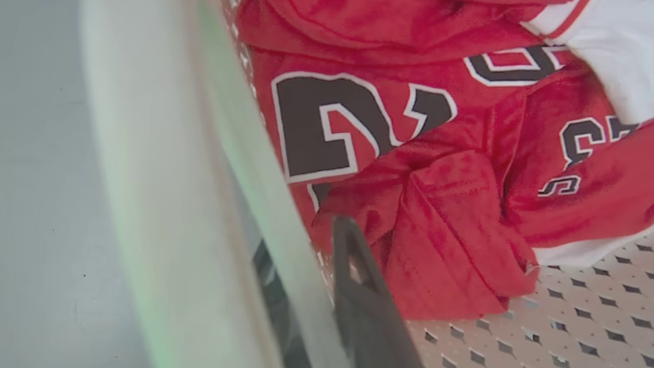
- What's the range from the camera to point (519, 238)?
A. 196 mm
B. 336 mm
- A
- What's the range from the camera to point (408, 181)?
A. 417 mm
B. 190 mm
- B
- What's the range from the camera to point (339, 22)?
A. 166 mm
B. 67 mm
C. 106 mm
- A
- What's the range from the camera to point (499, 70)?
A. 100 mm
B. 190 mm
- B
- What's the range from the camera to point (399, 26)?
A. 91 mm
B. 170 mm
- B
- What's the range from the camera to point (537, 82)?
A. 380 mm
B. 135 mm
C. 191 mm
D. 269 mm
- C
